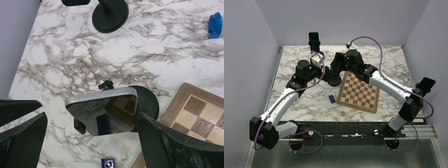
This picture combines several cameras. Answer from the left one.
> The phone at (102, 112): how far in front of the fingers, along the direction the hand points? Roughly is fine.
22 mm
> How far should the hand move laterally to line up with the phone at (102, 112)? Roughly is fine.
right by 12 mm
